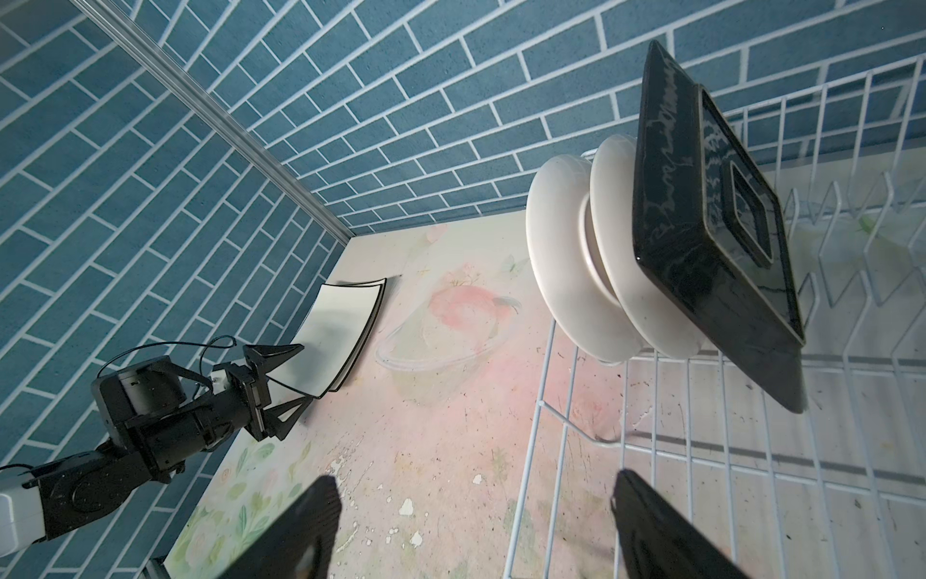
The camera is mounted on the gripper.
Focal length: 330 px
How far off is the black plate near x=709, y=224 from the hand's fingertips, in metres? about 0.19 meters
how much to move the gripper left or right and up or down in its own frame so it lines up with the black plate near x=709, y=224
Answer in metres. right by 0.14 meters / up by 0.04 meters
